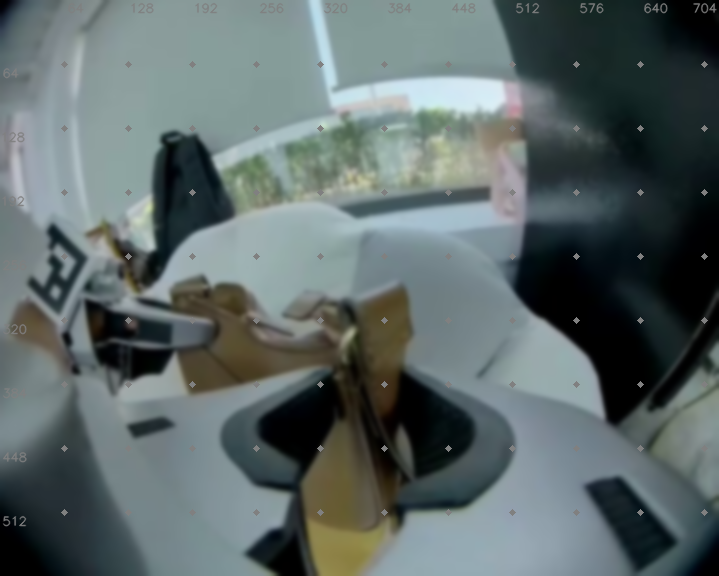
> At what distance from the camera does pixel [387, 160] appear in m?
Around 0.580 m.
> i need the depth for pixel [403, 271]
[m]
Around 0.243 m.
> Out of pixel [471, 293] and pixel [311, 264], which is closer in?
Pixel [471, 293].
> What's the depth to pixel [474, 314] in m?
Around 0.207 m.
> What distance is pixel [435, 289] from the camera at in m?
Around 0.224 m.
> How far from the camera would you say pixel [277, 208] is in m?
Around 0.312 m.
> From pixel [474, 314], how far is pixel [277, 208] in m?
Around 0.345 m.
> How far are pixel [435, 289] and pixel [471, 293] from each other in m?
Around 0.044 m.
